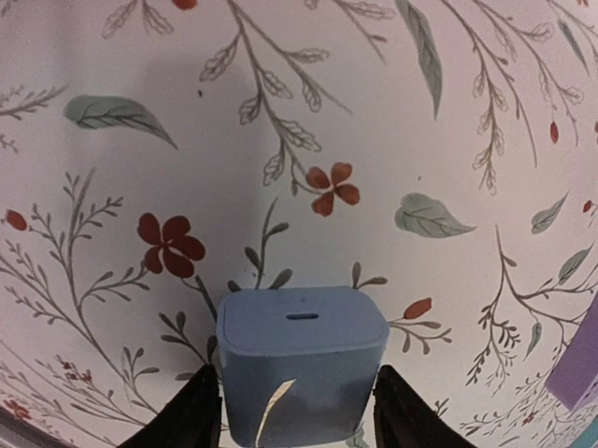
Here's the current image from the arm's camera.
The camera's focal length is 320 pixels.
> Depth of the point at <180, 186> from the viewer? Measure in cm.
8 cm.
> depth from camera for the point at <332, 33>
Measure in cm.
Looks like 7 cm.
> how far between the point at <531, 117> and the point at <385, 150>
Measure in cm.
I'd say 6 cm.
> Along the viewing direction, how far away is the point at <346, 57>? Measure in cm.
Roughly 7 cm.
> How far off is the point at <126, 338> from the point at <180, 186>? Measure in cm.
Somewhere around 5 cm.
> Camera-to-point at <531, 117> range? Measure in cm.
About 9 cm from the camera.
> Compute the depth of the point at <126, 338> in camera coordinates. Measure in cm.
9 cm, roughly.
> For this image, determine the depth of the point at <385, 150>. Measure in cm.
It's roughly 8 cm from the lens.
